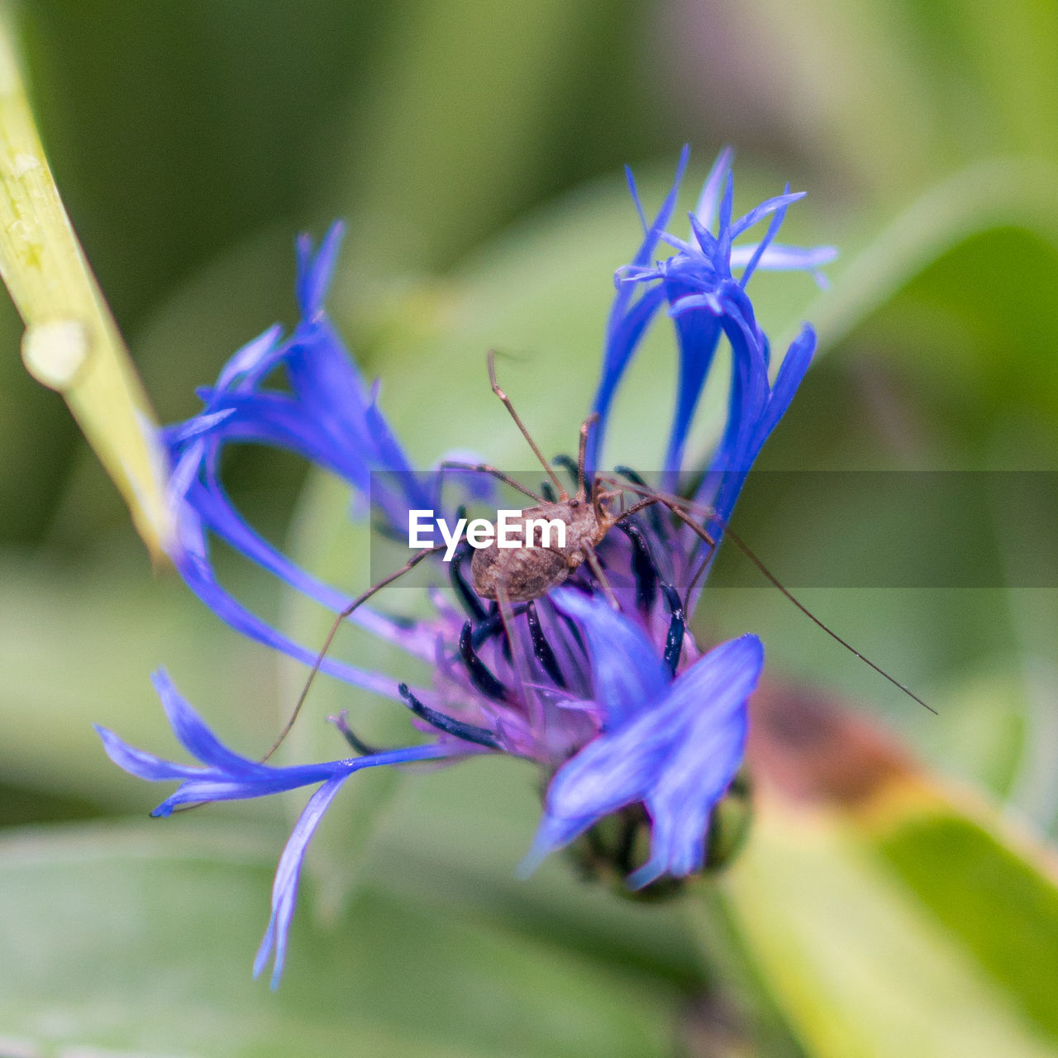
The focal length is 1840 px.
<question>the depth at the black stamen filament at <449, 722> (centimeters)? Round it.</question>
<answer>I'd say 8 centimeters.</answer>
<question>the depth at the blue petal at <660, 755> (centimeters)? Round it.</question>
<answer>I'd say 7 centimeters.</answer>
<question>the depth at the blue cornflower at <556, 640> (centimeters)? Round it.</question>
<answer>I'd say 9 centimeters.</answer>
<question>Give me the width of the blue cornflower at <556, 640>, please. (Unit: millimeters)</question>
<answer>Maybe 41 millimeters.</answer>
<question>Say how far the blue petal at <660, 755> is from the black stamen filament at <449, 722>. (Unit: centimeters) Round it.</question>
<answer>Around 2 centimeters.</answer>
